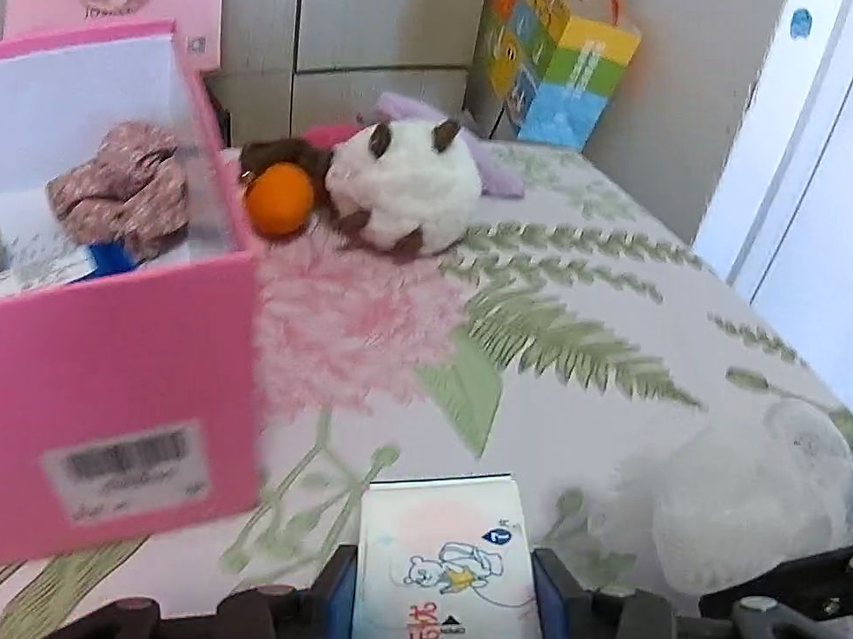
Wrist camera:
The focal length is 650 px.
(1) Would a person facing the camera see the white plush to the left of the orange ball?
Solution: Yes
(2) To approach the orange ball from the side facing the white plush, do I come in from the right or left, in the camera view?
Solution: Right
